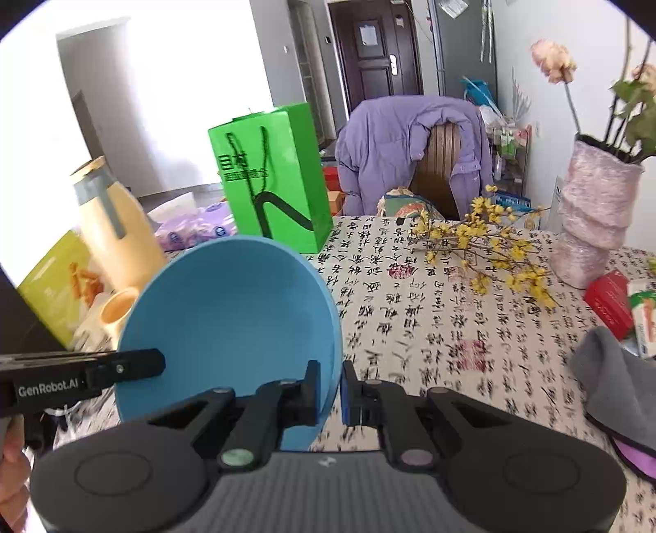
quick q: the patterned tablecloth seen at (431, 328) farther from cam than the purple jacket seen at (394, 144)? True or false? False
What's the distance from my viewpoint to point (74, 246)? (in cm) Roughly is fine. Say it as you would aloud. Fifty centimetres
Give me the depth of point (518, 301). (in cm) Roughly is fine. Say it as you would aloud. Forty centimetres
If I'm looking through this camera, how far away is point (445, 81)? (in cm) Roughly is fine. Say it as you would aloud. Two hundred eight centimetres
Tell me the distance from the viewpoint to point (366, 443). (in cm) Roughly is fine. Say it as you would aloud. Thirty centimetres
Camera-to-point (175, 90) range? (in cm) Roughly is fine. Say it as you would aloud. Two hundred twenty-five centimetres
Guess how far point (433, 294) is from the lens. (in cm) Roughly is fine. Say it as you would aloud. Forty-four centimetres
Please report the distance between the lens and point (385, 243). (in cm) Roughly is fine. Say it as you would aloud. Fifty-five centimetres
